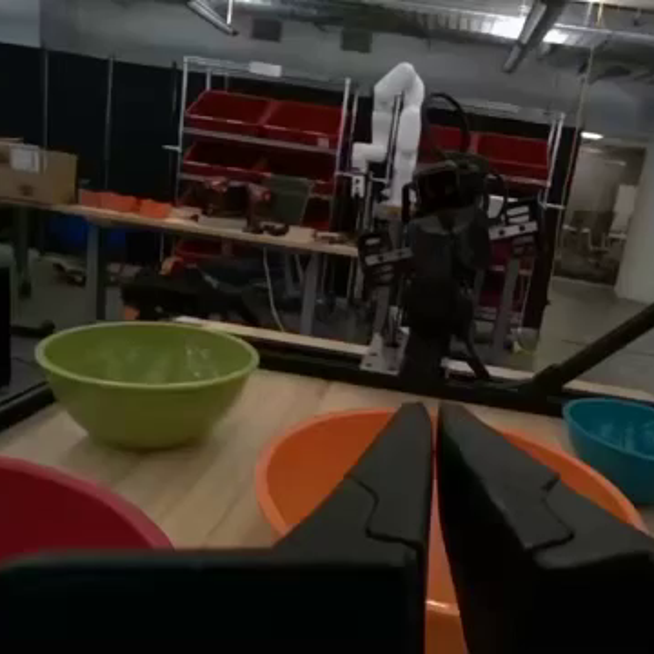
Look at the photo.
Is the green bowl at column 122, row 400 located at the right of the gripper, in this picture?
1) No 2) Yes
1
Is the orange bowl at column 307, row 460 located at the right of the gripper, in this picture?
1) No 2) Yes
1
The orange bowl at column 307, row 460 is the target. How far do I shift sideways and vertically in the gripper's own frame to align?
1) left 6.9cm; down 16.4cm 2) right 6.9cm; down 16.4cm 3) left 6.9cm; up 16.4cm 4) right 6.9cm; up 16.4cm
1
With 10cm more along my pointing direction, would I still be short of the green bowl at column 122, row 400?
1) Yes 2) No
1
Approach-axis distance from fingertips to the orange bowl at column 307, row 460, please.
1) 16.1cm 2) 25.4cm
2
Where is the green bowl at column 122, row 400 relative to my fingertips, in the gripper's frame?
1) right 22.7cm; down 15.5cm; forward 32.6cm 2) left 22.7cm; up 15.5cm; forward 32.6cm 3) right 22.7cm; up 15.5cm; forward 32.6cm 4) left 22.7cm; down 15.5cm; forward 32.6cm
4
